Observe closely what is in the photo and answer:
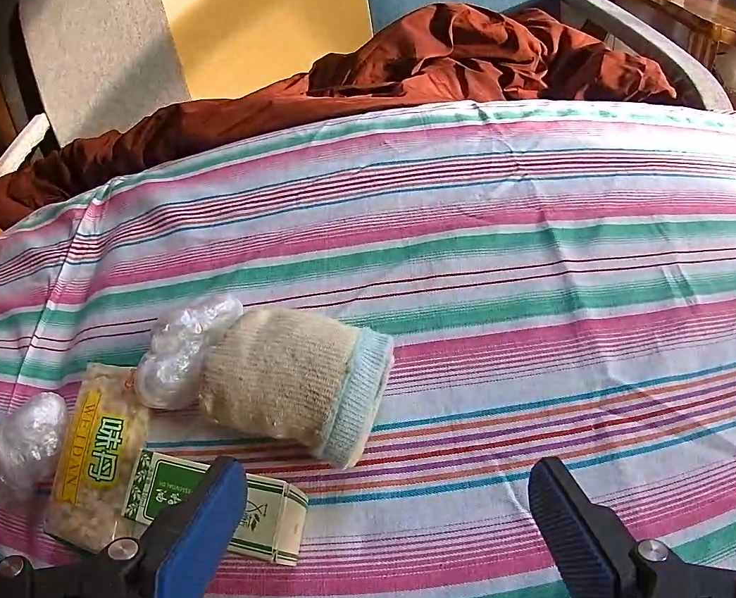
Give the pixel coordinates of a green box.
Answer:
(272, 522)

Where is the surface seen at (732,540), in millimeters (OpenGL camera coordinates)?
(158, -100, -114)

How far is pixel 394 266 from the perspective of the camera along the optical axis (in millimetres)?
231

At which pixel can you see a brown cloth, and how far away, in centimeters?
[432, 61], 41.6 centimeters

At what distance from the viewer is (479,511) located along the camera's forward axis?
0.493ft

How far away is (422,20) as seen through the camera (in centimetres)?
41.9

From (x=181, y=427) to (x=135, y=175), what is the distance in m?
0.258

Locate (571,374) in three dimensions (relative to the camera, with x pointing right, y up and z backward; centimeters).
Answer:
(9.2, -3.3, -17.9)

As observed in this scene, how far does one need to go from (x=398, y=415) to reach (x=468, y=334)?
0.051 meters

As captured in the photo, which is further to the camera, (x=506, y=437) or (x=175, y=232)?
(x=175, y=232)

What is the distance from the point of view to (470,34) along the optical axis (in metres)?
0.428

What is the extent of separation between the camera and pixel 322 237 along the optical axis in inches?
9.90

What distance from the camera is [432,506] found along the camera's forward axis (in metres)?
0.155

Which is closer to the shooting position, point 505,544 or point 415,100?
point 505,544

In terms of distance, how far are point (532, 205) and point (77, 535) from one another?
30.2cm

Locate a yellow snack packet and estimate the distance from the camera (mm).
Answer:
[97, 463], 161 mm

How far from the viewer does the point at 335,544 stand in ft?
0.491

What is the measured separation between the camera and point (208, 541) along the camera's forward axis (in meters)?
0.082

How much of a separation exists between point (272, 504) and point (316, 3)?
0.798 meters

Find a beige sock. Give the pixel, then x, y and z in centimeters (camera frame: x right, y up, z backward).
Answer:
[291,389], at (-2.8, -3.3, -15.4)

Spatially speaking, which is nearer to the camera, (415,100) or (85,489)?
(85,489)
